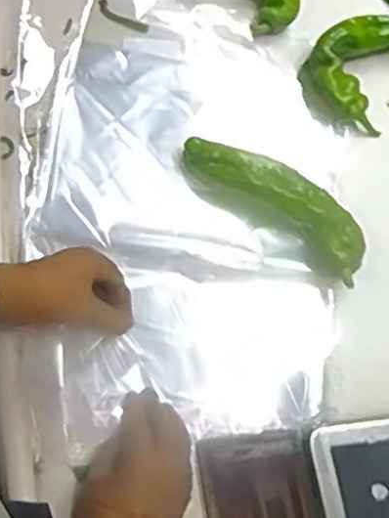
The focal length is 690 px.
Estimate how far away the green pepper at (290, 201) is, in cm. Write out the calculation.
Edge pixels: (190, 137), (362, 262)
True size ≈ 20.2 cm
Size in the image = sqrt((362 - 190)^2 + (262 - 137)^2) = 213 px
Depth = focal length * true size / size in the image = 690 * 20.2 / 213 = 65.4 cm
